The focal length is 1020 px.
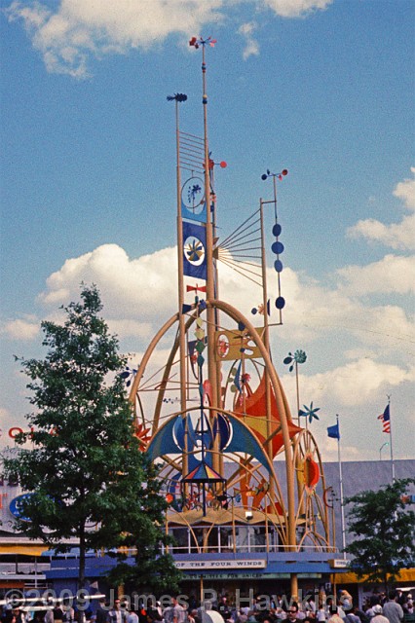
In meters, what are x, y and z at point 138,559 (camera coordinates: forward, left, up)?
(38.94, 2.61, -9.42)

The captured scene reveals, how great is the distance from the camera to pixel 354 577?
53562 mm

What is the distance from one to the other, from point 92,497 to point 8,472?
3.24 metres

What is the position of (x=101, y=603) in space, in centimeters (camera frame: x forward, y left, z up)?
(3066, 316, -873)

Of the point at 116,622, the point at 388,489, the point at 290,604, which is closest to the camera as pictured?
the point at 116,622

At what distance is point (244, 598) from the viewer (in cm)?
4691

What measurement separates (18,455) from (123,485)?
3.69 metres

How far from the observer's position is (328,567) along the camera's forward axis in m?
47.6

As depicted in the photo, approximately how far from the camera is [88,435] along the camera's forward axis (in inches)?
1358

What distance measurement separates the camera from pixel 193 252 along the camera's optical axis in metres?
54.6

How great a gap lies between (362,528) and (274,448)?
7.34m

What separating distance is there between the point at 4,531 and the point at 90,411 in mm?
35895

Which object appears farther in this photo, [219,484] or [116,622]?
[219,484]

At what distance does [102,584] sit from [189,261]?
56.1ft

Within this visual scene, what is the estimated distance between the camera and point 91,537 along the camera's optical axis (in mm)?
34375

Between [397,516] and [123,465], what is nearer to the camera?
[123,465]

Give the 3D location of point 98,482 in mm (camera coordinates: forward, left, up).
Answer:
(34062, 3610, -5683)

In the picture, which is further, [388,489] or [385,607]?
[388,489]

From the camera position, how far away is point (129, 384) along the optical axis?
43.7 meters

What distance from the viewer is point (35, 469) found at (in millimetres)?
34219

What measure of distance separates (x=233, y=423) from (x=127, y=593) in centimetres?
916

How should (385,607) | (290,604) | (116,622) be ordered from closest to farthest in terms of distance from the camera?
(385,607)
(116,622)
(290,604)

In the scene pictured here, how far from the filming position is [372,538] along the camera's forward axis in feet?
153
